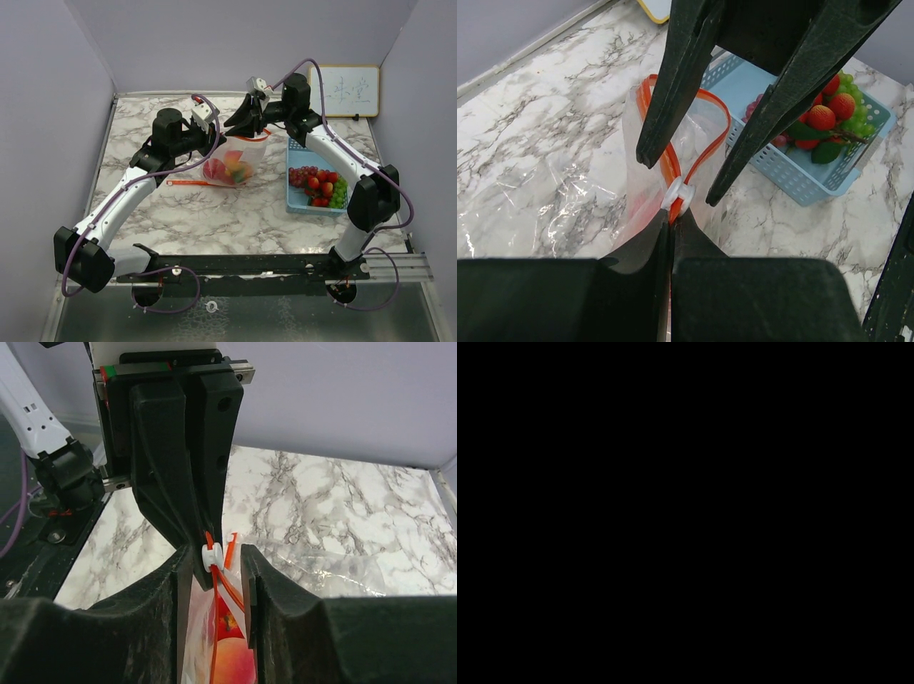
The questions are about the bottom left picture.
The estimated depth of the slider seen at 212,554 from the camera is 15.6 cm.
